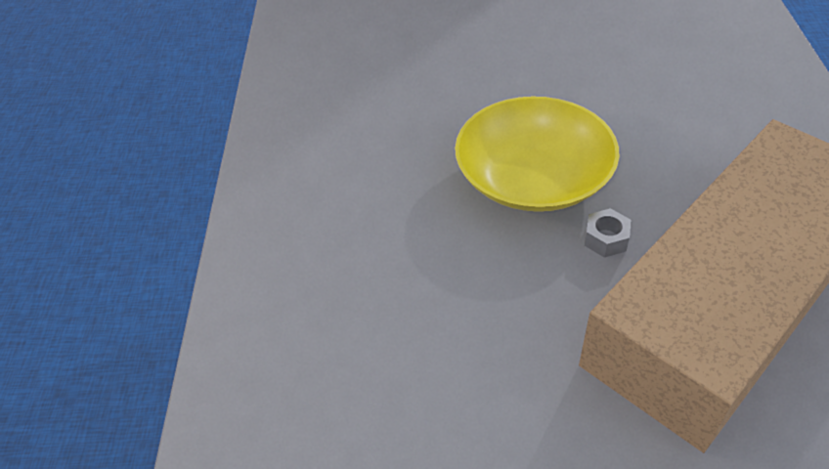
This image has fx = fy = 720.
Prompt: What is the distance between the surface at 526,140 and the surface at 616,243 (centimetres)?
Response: About 14.1 cm.

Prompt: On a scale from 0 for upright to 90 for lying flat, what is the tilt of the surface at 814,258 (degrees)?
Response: About 90°.

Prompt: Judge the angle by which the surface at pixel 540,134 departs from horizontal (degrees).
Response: About 35°.

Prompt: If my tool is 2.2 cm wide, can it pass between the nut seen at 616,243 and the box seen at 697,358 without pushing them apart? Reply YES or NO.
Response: YES.

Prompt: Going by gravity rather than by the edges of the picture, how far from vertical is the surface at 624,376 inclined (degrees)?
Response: About 0°.

